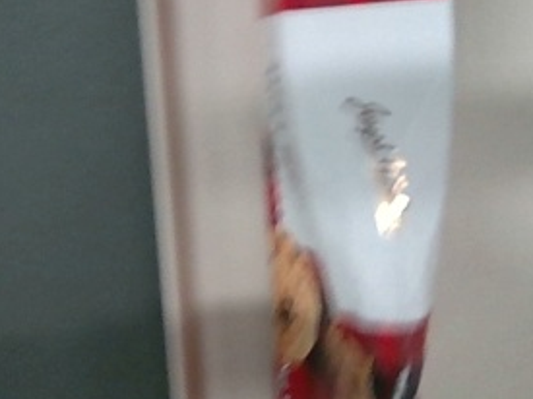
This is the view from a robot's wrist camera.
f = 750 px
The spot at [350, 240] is 0.087 meters above the table.
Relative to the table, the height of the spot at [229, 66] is 0.000 meters.
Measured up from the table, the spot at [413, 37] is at 0.086 meters.
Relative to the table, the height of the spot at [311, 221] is 0.081 meters.
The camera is 0.266 meters above the table.
